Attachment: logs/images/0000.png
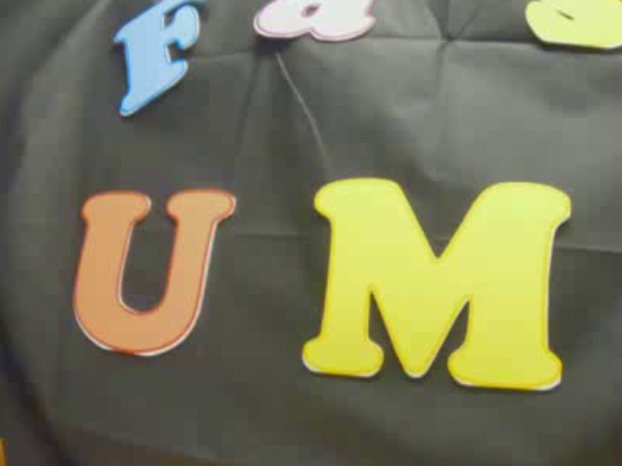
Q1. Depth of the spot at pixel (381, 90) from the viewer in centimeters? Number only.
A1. 79.3

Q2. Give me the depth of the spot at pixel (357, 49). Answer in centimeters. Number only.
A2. 83.4

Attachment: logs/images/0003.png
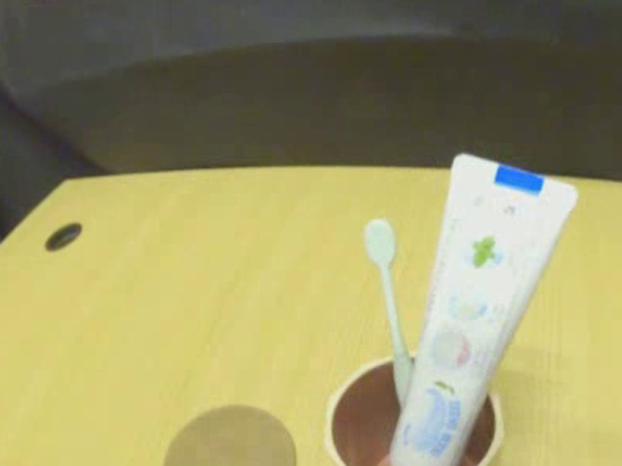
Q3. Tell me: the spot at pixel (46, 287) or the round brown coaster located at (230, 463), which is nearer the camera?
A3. round brown coaster located at (230, 463)

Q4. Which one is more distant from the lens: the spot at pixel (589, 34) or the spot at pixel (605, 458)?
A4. spot at pixel (589, 34)

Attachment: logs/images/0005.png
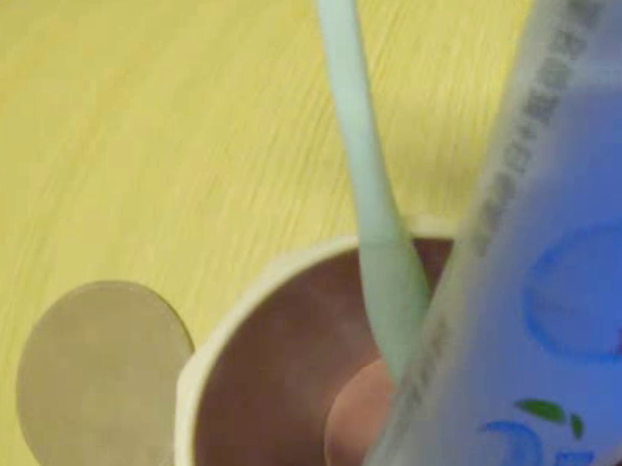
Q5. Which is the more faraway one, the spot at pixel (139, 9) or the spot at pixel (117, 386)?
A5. spot at pixel (139, 9)

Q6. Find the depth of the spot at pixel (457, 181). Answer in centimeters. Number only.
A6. 19.1

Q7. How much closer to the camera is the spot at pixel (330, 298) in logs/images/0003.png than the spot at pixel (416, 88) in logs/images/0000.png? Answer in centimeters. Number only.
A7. 38.9

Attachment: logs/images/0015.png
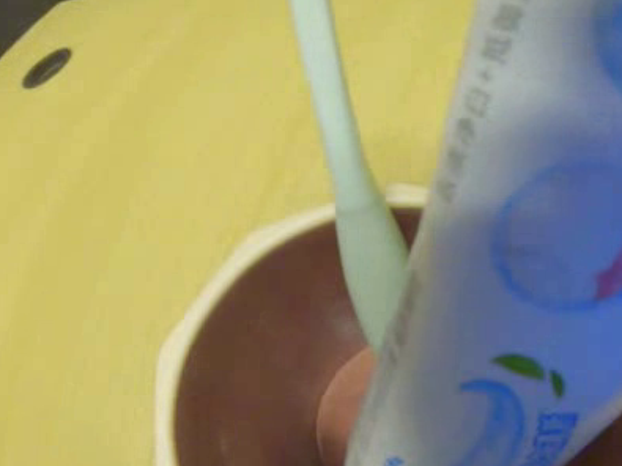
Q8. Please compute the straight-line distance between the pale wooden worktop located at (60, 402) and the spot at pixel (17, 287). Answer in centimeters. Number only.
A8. 9.1

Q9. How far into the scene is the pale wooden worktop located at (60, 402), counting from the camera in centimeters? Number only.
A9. 23.2

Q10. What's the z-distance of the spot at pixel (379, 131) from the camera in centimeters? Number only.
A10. 26.1

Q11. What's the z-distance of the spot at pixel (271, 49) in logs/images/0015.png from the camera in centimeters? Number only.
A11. 31.8

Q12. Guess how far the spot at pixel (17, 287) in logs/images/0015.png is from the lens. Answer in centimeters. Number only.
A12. 27.7

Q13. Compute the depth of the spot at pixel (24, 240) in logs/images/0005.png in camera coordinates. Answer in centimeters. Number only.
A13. 22.9

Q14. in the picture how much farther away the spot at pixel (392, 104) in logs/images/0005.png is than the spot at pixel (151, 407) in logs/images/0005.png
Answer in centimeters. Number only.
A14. 3.8

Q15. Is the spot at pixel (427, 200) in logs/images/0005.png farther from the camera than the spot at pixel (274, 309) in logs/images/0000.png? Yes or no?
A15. no

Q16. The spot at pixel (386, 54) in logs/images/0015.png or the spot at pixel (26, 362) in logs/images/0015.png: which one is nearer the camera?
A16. spot at pixel (26, 362) in logs/images/0015.png

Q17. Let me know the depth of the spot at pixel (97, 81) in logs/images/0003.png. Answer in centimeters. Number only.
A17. 57.6

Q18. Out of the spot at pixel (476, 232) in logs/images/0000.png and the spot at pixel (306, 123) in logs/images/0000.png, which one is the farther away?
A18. spot at pixel (306, 123) in logs/images/0000.png

